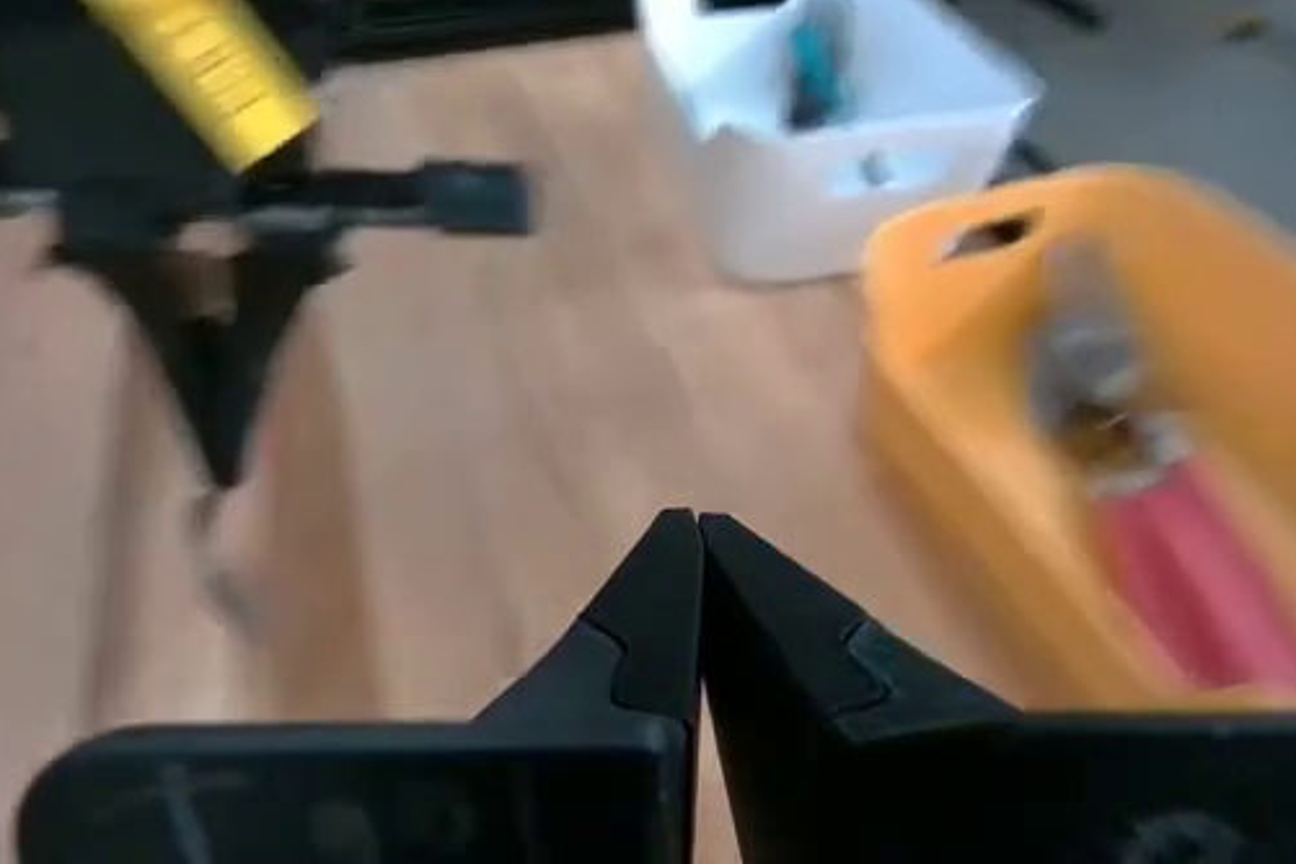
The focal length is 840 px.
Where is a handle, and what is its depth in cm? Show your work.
Pixel: (1193, 583)
Opposite edges: (1136, 491), (1258, 683)
Apparent size = √((1258 − 1136)² + (683 − 491)²) = 227 px
Physical size ≈ 6.7 cm
Depth = focal length × physical size ÷ apparent size = 840 × 6.7 ÷ 227 = 24.8 cm
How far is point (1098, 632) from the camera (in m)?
0.222
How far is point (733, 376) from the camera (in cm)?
35.2
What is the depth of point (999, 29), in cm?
271.4
